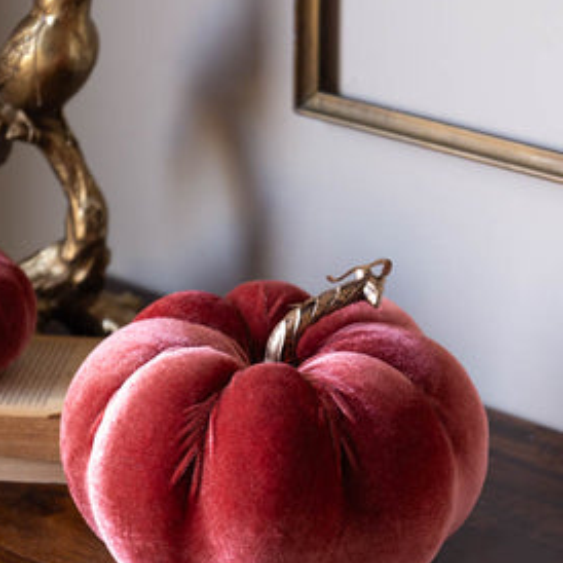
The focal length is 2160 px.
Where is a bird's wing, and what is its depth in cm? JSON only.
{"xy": [13, 54], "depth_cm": 123.5}
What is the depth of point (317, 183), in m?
1.266
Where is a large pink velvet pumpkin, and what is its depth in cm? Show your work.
Location: (272, 451)
Endpoints: (62, 442), (485, 463)
Size in the image = √((485 - 62)² + (463 - 442)²) = 424 px
Physical size ≈ 18.6 cm
Distance = focal length × physical size / size in the image = 2160 × 18.6 / 424 = 94.8 cm
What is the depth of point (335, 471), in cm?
92.8
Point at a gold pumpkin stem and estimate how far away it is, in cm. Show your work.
Location: (327, 305)
Endpoints: (266, 352), (391, 261)
Size in the image = √((391 - 266)² + (352 - 261)²) = 155 px
Physical size ≈ 7.0 cm
Distance = focal length × physical size / size in the image = 2160 × 7.0 / 155 = 97.5 cm
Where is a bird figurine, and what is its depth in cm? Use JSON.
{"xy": [44, 56], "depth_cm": 122.7}
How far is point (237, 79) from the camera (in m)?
1.300
